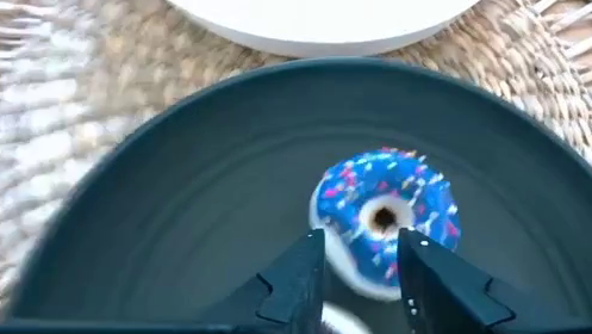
Question: Check whether the point at x=10, y=2 lies at a greater depth than the point at x=0, y=204.
Answer: yes

Question: Depth estimate for the point at x=278, y=278, please. In centimeters, please.
Answer: about 7 centimetres

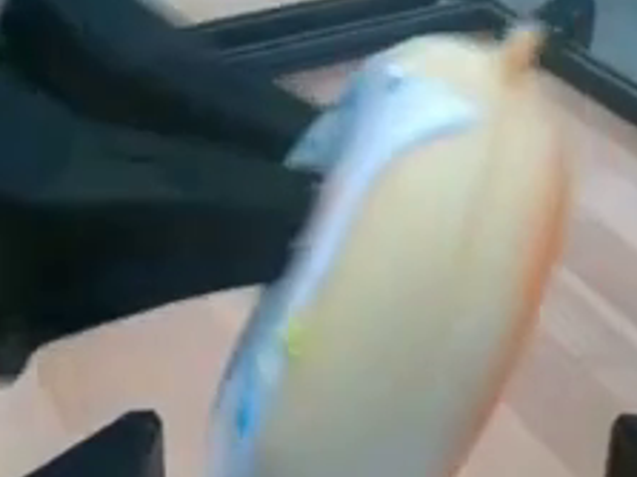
Question: Check whether the point at x=567, y=12 lies at a greater depth than the point at x=478, y=84.
Answer: yes

Question: Depth estimate for the point at x=572, y=364, please. In centimeters, please.
Answer: about 46 centimetres

